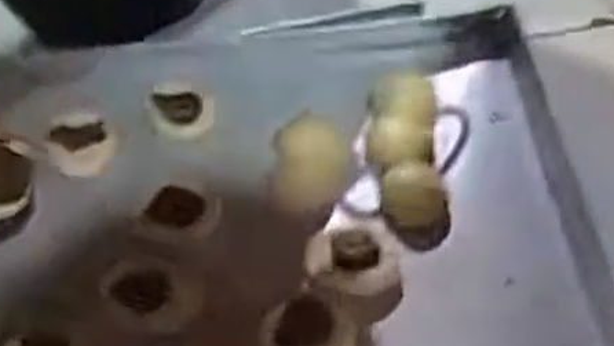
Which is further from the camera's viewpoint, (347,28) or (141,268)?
(347,28)

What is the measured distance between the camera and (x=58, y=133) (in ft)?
2.249

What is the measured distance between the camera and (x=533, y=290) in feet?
1.976

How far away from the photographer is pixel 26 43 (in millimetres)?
762

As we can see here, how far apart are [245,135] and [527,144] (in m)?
0.212

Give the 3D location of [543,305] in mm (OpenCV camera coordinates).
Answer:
(142, 80, 598)

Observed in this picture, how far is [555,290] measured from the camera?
23.86 inches

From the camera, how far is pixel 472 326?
0.587 metres

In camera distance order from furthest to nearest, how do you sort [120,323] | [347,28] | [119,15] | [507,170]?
[119,15] > [347,28] > [507,170] > [120,323]

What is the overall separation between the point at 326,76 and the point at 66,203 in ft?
0.727

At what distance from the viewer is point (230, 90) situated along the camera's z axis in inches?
28.88

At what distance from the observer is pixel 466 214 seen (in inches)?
25.07

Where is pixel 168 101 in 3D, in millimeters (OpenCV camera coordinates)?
(-98, -51, 687)

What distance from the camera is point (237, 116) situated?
742 millimetres

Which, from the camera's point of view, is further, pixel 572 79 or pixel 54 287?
pixel 572 79

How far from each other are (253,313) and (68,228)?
0.136m

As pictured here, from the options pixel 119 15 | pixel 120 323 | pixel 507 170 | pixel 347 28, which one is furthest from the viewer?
pixel 119 15

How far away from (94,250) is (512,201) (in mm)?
274

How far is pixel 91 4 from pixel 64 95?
0.621 feet

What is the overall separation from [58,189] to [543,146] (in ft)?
1.078

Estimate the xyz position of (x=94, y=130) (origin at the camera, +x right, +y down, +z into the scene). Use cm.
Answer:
(-15.0, -3.0, 68.0)

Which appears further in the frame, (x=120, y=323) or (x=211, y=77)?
(x=211, y=77)

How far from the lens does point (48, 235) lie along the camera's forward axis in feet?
2.021
